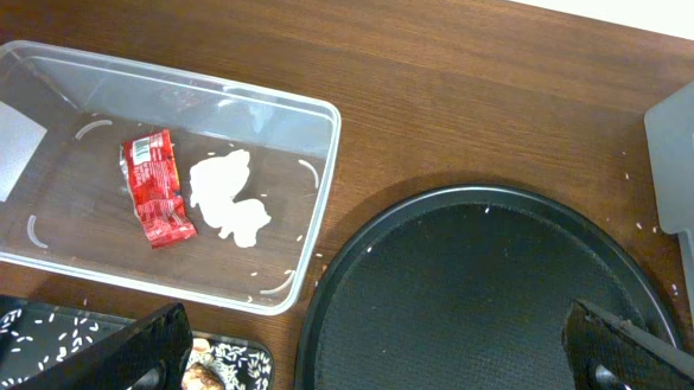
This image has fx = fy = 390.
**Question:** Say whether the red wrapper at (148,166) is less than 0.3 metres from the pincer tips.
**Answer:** no

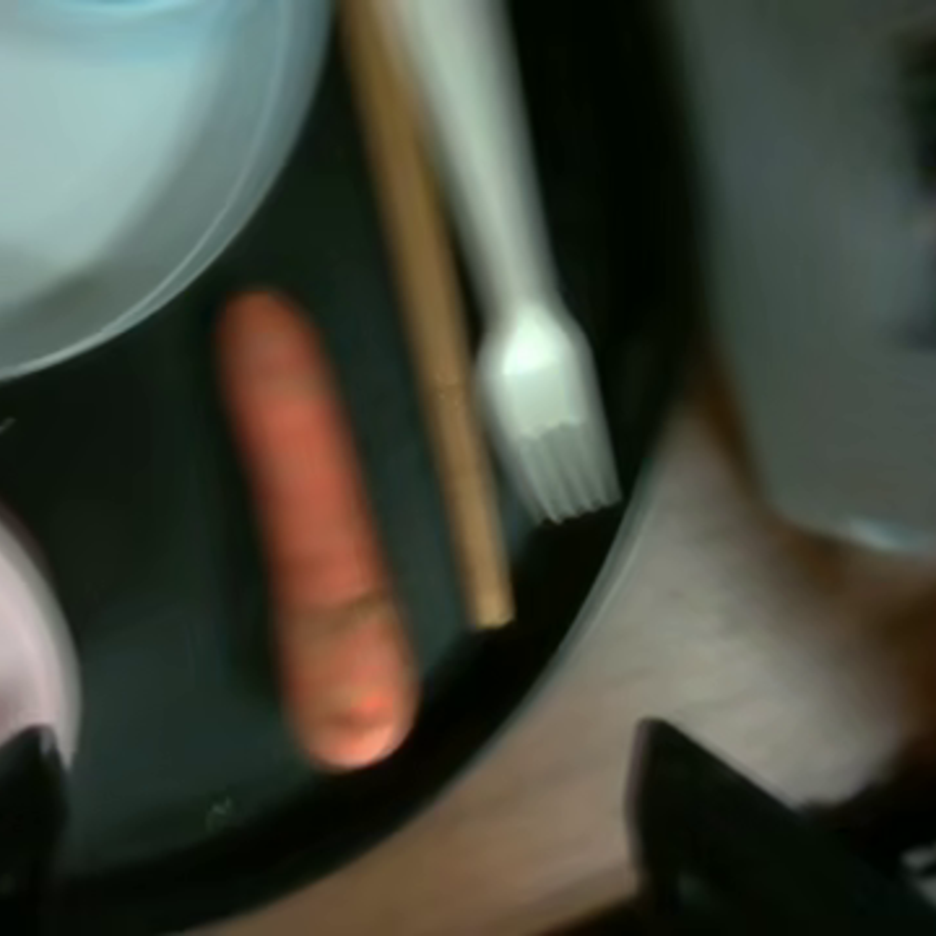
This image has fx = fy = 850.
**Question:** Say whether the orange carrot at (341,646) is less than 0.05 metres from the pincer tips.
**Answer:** no

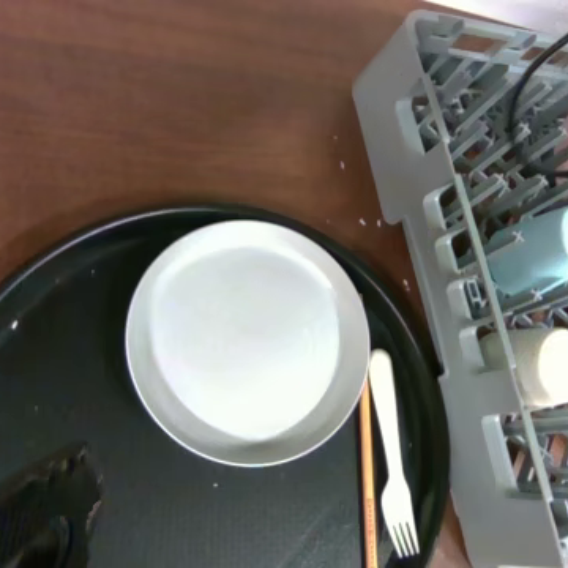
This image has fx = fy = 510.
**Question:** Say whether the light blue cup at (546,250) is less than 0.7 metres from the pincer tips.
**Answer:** yes

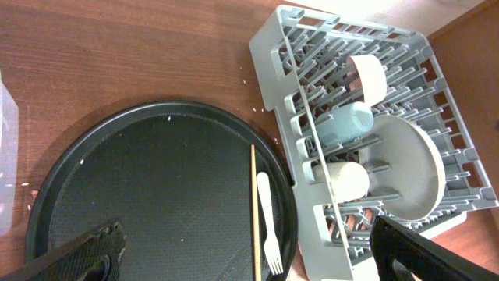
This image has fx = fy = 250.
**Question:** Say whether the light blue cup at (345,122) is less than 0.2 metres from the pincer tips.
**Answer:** no

